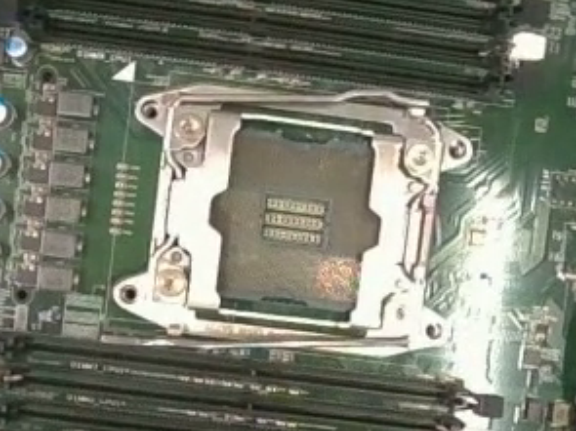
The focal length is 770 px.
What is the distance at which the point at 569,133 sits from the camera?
9.68 inches

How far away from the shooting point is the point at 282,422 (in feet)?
0.757

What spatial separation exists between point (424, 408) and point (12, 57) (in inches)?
6.39

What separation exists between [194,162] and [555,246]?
0.115 m

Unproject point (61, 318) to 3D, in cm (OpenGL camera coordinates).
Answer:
(-6.9, -3.1, -22.9)

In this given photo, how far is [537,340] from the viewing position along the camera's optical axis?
241mm

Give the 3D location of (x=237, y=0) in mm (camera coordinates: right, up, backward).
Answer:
(-16, 64, -238)

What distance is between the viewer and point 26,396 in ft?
0.735

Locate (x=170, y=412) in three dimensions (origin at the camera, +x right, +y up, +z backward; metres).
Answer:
(-0.036, -0.060, -0.229)

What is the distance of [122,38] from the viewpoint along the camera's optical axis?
9.24 inches

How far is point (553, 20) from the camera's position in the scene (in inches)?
9.76

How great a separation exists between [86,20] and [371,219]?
0.104 meters

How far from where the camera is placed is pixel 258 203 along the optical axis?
23.3 centimetres

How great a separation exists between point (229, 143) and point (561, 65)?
0.106 metres

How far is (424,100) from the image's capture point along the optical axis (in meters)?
0.239

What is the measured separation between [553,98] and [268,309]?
11.0cm

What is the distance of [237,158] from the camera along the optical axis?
9.19 inches

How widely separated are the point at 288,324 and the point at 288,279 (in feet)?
0.045
